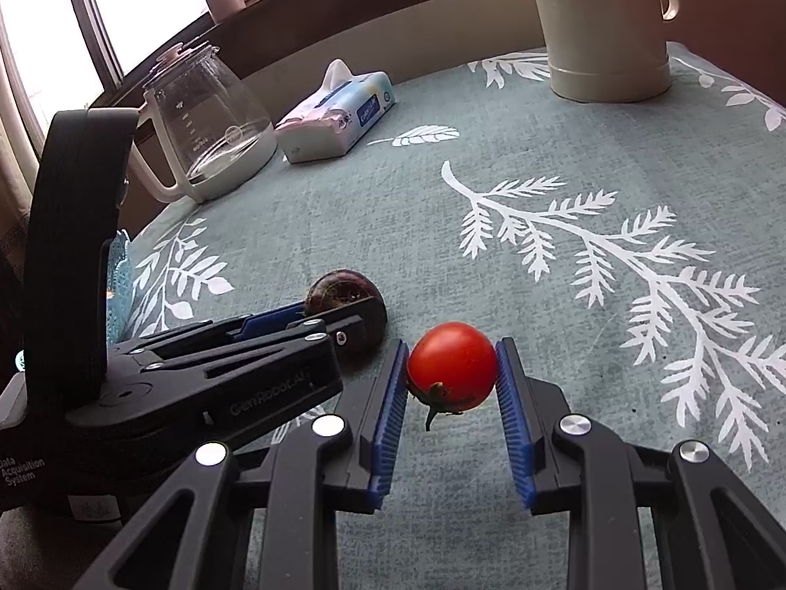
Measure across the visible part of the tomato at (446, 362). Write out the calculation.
True size ≈ 2.6 cm
Edges: (430, 329), (470, 408)
Apparent size = √((470 − 430)² + (408 − 329)²) = 89 px
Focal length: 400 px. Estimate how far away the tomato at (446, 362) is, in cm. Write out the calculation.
Depth = focal length × true size ÷ apparent size = 400 × 2.6 ÷ 89 = 11.7 cm
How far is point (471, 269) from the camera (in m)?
0.21
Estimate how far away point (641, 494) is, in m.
0.06
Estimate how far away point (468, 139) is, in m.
0.32
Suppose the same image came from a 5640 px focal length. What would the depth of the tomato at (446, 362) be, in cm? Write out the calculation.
Depth = focal length × true size ÷ apparent size = 5640 × 2.6 ÷ 89 = 164.8 cm
